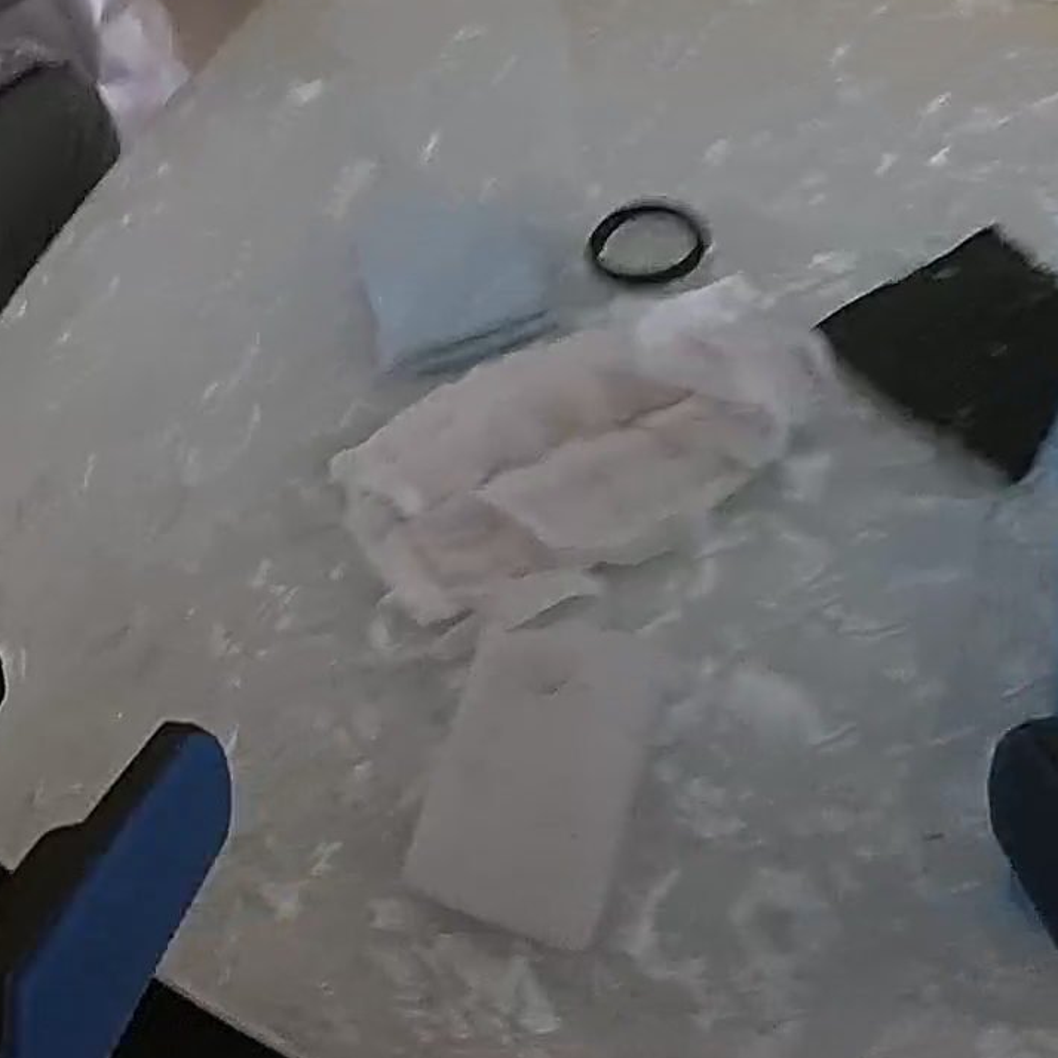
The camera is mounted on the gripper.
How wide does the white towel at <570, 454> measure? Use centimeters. 8.1 cm
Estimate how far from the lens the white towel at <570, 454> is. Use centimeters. 29.2 cm
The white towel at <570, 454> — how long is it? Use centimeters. 17.3 cm
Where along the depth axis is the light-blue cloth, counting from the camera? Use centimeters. 35.8 cm
